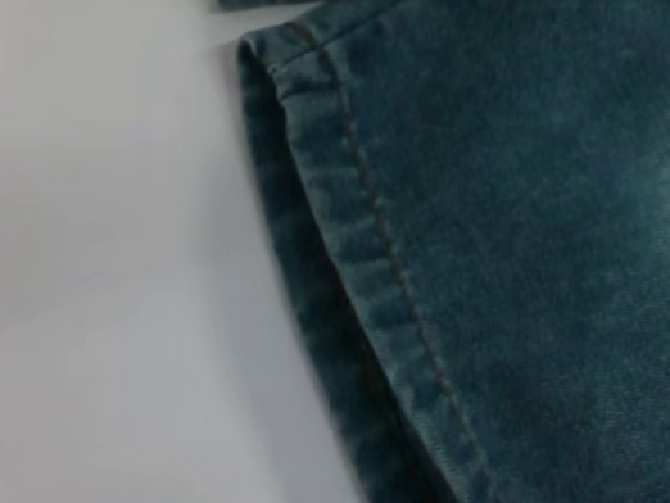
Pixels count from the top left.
Prompt: Looking at this photo, what's the depth of pixel (161,158) in inches? Answer in a sentence.
Response: The picture puts pixel (161,158) at a depth of 8.5 inches.

Prompt: Can you measure the stitched hem at pixel (372,231) to pixel (458,332) in inches? Answer in a sentence.
Response: The distance from the stitched hem at pixel (372,231) to pixel (458,332) is 1.4 inches.

Prompt: Find the depth of the stitched hem at pixel (372,231). (Unit: inches) Answer in a sentence.
Response: From the look of it, the stitched hem at pixel (372,231) is 8.3 inches from the camera.

Prompt: I'm checking: pixel (216,468) further than 4 inches from the camera? Answer yes or no.
Response: yes

Prompt: What's the range from the camera to pixel (171,164) in inches? Answer in a sentence.
Response: From the look of it, pixel (171,164) is 8.5 inches from the camera.

